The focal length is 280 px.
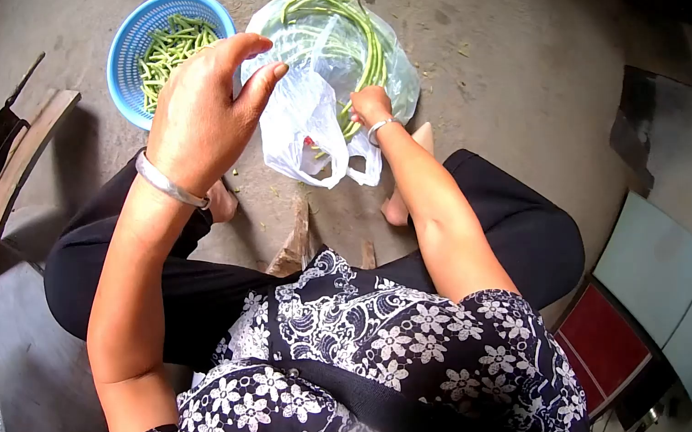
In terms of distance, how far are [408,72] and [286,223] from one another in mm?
437

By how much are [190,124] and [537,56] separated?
898 millimetres

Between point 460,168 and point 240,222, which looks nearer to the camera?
point 460,168

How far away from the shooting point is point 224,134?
0.14m

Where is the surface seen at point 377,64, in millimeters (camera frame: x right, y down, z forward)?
(65, -292, 486)

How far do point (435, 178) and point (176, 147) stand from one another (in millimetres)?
268

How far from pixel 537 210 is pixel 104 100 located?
86.6 centimetres

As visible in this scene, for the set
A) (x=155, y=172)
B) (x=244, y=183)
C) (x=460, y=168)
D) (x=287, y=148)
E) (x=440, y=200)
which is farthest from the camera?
(x=244, y=183)

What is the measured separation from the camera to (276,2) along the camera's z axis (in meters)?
0.41

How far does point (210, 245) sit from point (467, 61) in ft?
2.60

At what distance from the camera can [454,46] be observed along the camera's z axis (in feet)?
1.79

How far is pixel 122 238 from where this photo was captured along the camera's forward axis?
0.13 m

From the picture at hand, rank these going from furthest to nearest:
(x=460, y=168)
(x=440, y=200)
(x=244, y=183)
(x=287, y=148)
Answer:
(x=244, y=183) → (x=460, y=168) → (x=287, y=148) → (x=440, y=200)

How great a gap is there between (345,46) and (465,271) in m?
0.45

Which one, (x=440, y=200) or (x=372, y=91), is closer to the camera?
(x=440, y=200)

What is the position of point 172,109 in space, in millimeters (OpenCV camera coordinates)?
(-97, -60, 128)

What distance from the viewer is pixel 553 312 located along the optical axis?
4.006 feet

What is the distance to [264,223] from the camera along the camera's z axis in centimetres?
65.0

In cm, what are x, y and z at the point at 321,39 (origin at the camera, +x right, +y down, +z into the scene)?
(-3.8, -32.2, 44.1)

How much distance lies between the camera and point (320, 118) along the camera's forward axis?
1.397ft

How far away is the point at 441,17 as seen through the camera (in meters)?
0.50

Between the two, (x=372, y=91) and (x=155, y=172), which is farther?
(x=372, y=91)

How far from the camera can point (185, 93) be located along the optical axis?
128 millimetres
